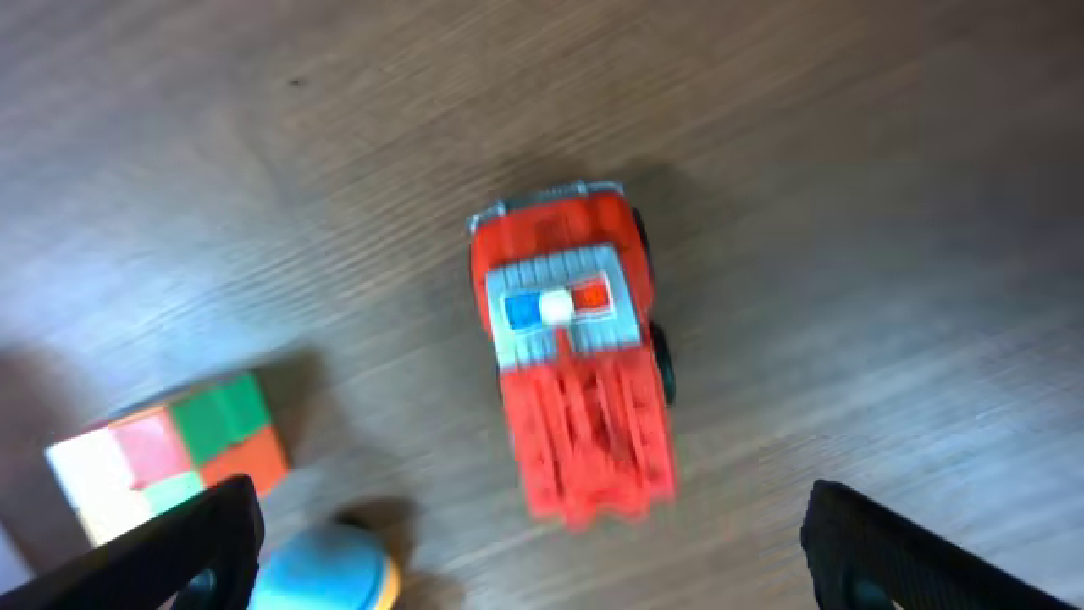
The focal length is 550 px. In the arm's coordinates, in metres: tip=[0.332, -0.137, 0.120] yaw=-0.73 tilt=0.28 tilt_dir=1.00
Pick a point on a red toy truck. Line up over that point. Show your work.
Red toy truck: pixel (576, 373)
Going straight down, the gripper lands at: (547, 397)
Offset right in the picture: about 0.008 m
Offset up in the picture: about 0.007 m
Picture right, in the arm's axes = (cos(yaw), sin(yaw)) = (cos(-0.73), sin(-0.73)) = (0.745, -0.667)
Picture up, in the arm's axes = (-sin(yaw), cos(yaw)) = (0.667, 0.745)
Move = offset right * picture right + offset up * picture up = 0.008 * (0.745, -0.667) + 0.007 * (0.667, 0.745) = (0.011, 0.000) m
Goal = tip + move = (0.332, -0.137) + (0.011, 0.000) = (0.343, -0.137) m
Distance to move = sqrt(0.011^2 + 0.000^2) = 0.011 m
Lined up before moving (within 0.02 m)? 0.011 < 0.02, so yes
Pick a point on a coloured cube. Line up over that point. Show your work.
Coloured cube: pixel (170, 449)
Going straight down, the gripper lands at: (547, 397)
Offset right in the picture: about -0.134 m
Offset up in the picture: about -0.032 m
Picture right, in the arm's axes = (cos(yaw), sin(yaw)) = (cos(-0.73), sin(-0.73)) = (0.745, -0.667)
Picture up, in the arm's axes = (-sin(yaw), cos(yaw)) = (0.667, 0.745)
Move = offset right * picture right + offset up * picture up = -0.134 * (0.745, -0.667) + (-0.032) * (0.667, 0.745) = (-0.121, 0.066) m
Goal = tip + move = (0.332, -0.137) + (-0.121, 0.066) = (0.211, -0.071) m
Distance to move = sqrt((-0.121)^2 + 0.066^2) = 0.138 m
Lined up before moving (within 0.02 m)? 0.138 >= 0.02, so no
